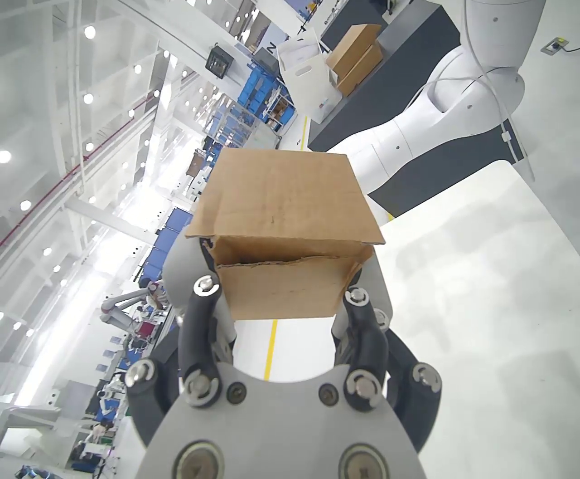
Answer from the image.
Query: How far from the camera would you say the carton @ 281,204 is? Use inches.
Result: Approximately 4.2 inches.
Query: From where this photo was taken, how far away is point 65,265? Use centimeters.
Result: Approximately 642.8 centimeters.
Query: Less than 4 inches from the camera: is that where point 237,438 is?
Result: Yes.
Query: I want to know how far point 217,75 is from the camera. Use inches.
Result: Approximately 230.7 inches.
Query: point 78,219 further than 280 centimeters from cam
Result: Yes.
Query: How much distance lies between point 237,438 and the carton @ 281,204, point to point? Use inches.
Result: Approximately 3.5 inches.
